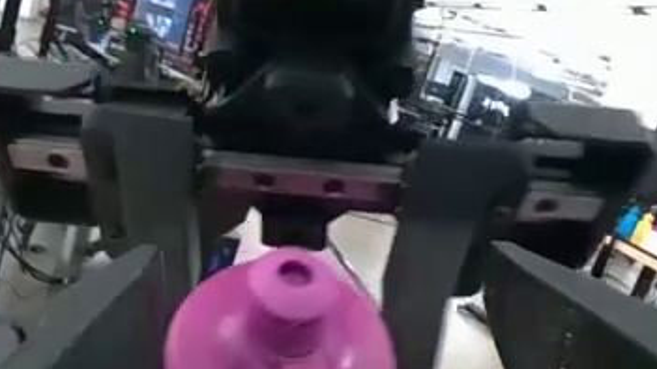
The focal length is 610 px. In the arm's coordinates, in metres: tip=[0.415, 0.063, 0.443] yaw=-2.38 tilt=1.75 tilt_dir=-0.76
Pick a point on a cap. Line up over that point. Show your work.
Cap: at (281, 323)
Where the gripper would land: (320, 300)
Gap right in the image ≈ -0.006 m
Gap up in the image ≈ -0.004 m
Image right, in the arm's axes = (cos(yaw), sin(yaw)) = (cos(-2.38), sin(-2.38)) = (-0.724, -0.690)
Image up, in the arm's axes = (-sin(yaw), cos(yaw)) = (0.690, -0.724)
Move = gap right · image right + gap up · image up = -0.006 · (-0.724, -0.690) + (-0.004) · (0.690, -0.724) = (0.002, 0.007) m
Goal = tip + move = (0.415, 0.063) + (0.002, 0.007) = (0.417, 0.070) m
Length of the move = √(0.002² + 0.007²) = 0.007 m
Lined up already (within 0.02 m)? 0.007 < 0.02, so yes
